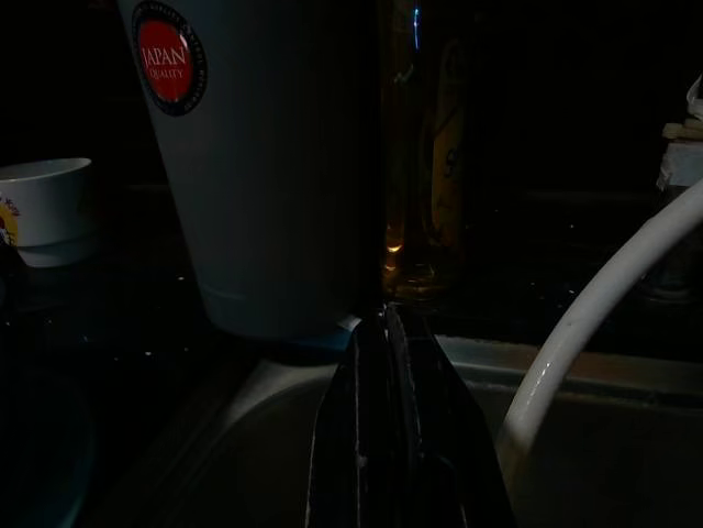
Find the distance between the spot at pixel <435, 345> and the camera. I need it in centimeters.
8.5
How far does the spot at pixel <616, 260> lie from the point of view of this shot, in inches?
4.2
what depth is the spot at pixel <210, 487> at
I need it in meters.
0.225
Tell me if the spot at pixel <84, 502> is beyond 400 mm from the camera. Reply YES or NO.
NO
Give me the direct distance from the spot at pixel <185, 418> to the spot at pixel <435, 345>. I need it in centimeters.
20.5
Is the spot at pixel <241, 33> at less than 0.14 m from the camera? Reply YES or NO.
NO
